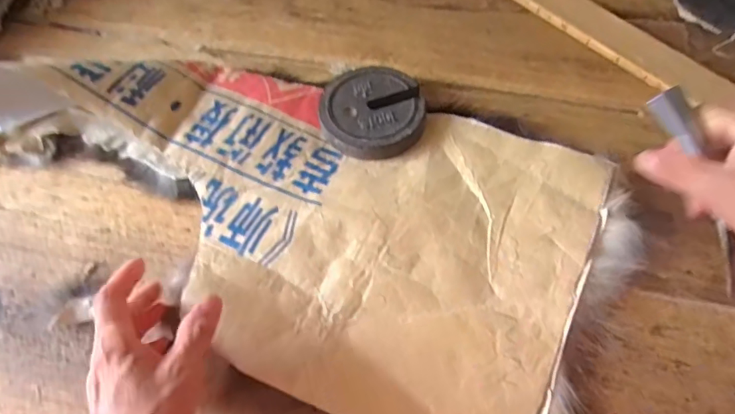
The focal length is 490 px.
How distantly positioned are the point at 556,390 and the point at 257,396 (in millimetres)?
213

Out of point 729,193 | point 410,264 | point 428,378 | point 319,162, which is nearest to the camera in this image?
point 729,193

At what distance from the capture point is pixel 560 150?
1.371 feet

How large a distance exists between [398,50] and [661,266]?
12.29 inches

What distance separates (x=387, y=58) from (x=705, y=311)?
1.164ft

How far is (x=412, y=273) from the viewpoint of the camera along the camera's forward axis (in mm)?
382

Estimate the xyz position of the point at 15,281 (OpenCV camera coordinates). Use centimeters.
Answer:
(-29.4, 6.2, 40.7)

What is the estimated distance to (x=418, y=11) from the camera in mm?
525

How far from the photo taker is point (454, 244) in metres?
0.390

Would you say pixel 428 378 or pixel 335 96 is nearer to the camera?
pixel 428 378

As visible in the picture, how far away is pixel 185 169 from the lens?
1.422 ft

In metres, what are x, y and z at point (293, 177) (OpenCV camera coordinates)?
(-0.065, -0.026, 0.431)

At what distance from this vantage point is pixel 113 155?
453 millimetres

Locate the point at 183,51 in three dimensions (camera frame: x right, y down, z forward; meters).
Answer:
(-0.194, -0.164, 0.514)

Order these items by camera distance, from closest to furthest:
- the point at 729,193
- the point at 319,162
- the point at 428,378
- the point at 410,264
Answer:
the point at 729,193 < the point at 428,378 < the point at 410,264 < the point at 319,162

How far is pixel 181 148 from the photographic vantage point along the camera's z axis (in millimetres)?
438

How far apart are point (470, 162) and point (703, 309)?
0.686ft

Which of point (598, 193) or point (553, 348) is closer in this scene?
point (553, 348)

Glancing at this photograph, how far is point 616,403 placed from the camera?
343 mm

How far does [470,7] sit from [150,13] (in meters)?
0.354

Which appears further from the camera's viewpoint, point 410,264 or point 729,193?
point 410,264

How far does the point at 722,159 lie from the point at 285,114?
1.124 feet

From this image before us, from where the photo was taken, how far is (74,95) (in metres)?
0.423
